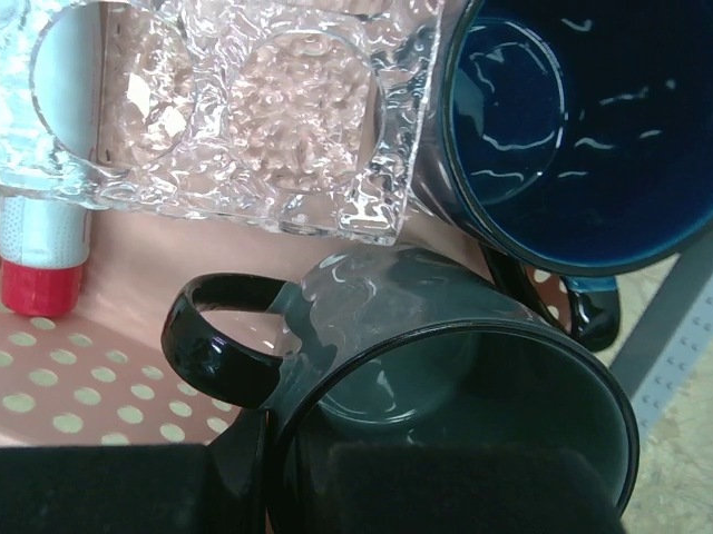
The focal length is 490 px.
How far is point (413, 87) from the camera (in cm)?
11.3
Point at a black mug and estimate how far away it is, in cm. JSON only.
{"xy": [438, 381], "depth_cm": 17.1}
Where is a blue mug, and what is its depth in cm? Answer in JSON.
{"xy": [586, 156], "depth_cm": 17.0}
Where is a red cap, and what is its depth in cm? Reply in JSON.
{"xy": [38, 289], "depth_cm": 17.4}
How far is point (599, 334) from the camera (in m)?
0.137
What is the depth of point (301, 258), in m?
0.203
